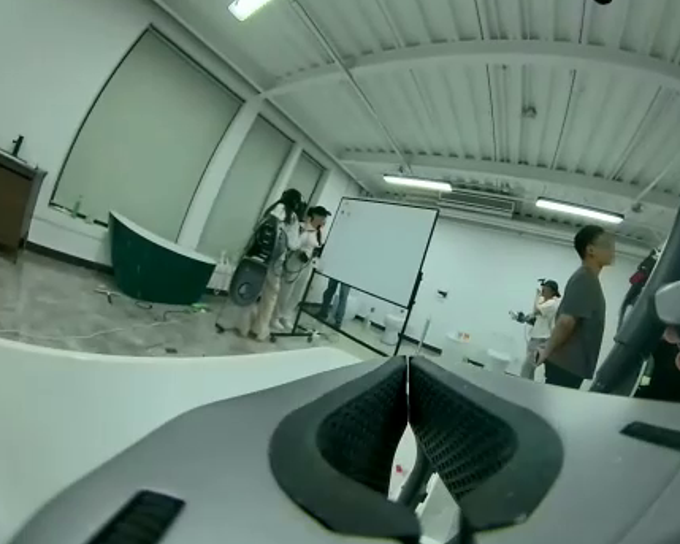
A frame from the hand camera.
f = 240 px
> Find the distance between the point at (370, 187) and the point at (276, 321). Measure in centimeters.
340.8 centimeters
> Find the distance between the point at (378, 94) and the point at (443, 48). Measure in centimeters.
117.2 centimeters
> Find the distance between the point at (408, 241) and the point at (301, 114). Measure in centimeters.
289.1 centimeters
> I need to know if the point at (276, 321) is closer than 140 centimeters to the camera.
nope
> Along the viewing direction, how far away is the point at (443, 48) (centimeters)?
156.8 centimeters
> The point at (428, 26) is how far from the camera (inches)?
57.6 inches
